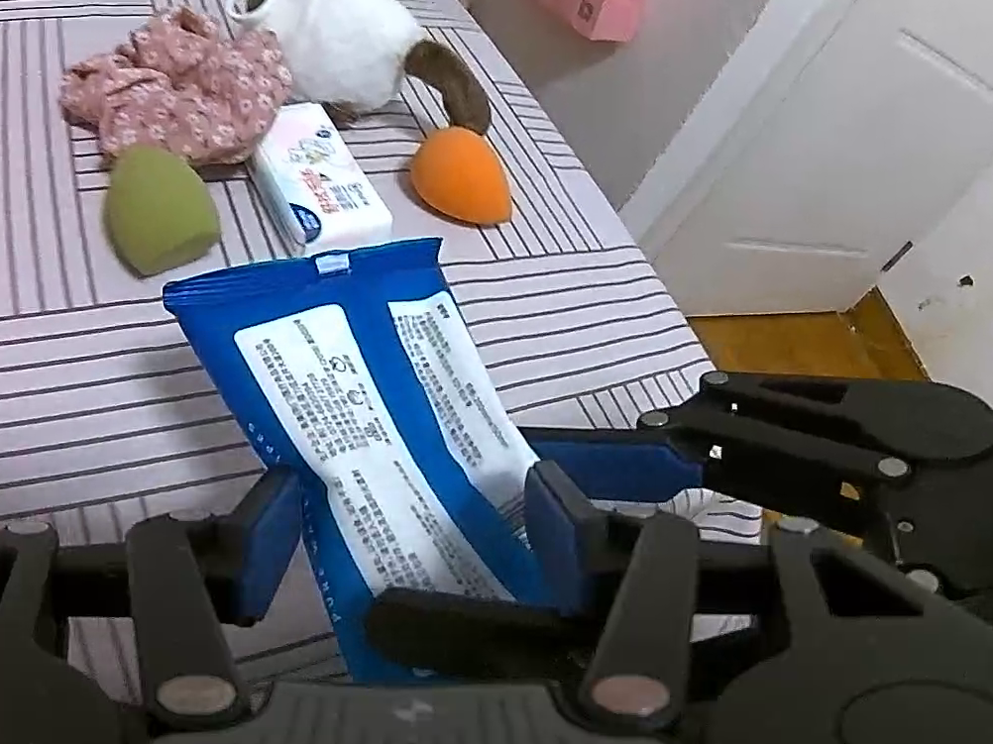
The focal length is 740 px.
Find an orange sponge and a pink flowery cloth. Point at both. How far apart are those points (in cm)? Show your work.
Orange sponge: at (458, 172), depth ≈ 33.1 cm
Pink flowery cloth: at (177, 87), depth ≈ 29.9 cm
Gap in the image plane ≈ 12.6 cm
Depth gap = 33.1 − 29.9 = 3.2 cm
Distance = √(gap in the image plane² + depth gap²) = √(12.6² + 3.2²) = 13.0 cm
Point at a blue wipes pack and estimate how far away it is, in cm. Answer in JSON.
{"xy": [342, 361], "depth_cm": 17.6}
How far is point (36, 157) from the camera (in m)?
0.287
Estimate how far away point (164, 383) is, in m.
0.247
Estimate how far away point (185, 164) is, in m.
0.269
